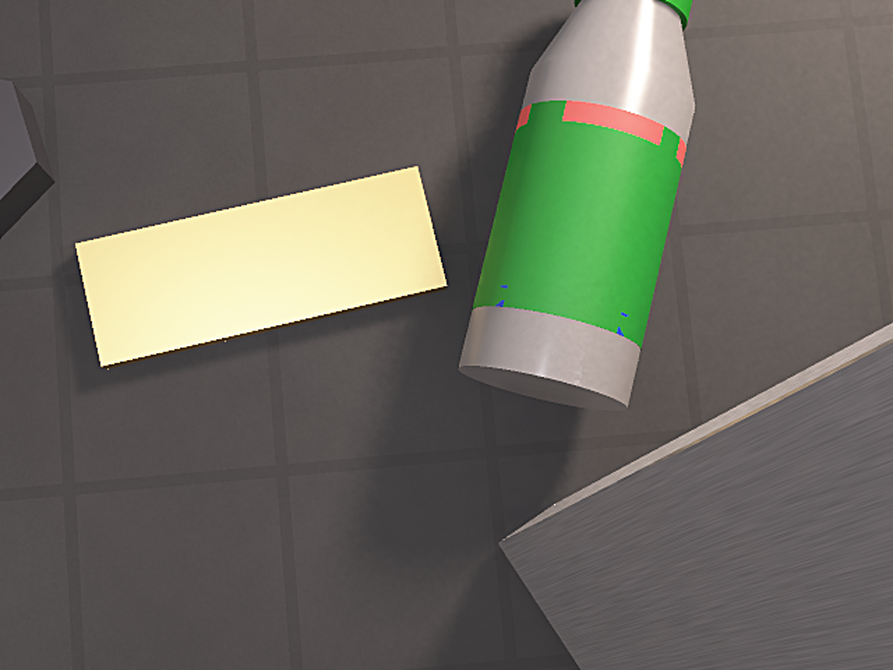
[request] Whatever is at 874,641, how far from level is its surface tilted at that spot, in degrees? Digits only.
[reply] 72
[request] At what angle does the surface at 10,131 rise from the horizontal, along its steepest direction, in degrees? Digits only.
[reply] 0
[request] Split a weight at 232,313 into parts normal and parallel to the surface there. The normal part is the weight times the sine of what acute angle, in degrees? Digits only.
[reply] 90
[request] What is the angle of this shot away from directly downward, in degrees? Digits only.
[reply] 9
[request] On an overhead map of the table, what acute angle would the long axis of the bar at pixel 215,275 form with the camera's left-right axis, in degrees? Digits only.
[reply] 14
